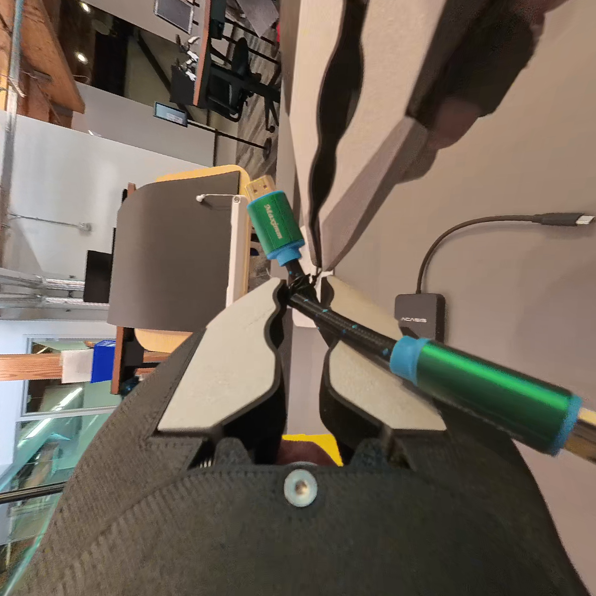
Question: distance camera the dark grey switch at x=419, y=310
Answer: I'd estimate 30.4 centimeters.

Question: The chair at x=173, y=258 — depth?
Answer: Depth: 50.9 centimeters.

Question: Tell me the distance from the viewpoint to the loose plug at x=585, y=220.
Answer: 18.9 centimeters.

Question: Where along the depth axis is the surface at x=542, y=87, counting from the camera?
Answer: About 22.5 centimeters from the camera.

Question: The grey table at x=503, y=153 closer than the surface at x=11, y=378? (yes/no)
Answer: Yes.

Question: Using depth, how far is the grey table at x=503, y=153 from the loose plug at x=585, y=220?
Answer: It's about 10.0 centimeters.

